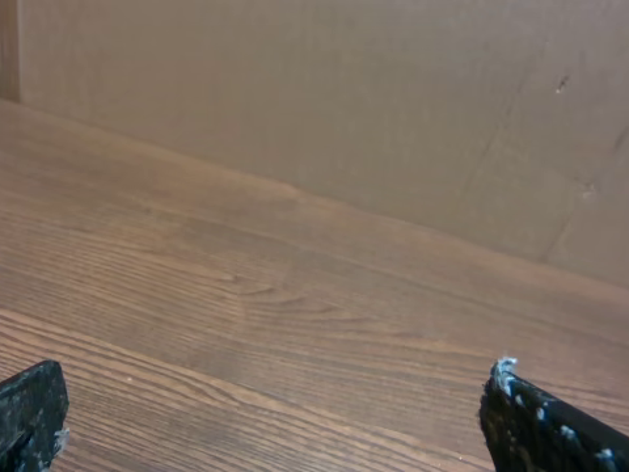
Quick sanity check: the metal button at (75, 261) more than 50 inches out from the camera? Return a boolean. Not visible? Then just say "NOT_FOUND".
NOT_FOUND
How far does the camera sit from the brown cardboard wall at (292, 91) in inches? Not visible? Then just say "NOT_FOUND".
Roughly 22.4 inches from the viewpoint.
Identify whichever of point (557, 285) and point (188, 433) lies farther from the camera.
Point (557, 285) is the farther one.
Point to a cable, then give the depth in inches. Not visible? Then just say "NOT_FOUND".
NOT_FOUND
